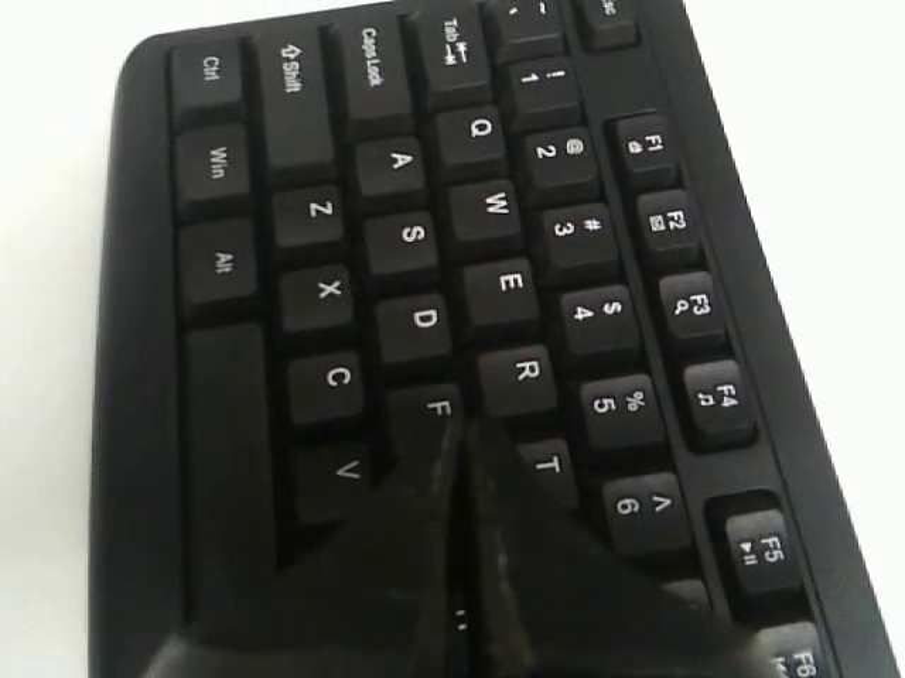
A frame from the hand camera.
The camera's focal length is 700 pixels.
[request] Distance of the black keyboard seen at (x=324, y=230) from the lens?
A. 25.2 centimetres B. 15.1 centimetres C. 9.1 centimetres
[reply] B
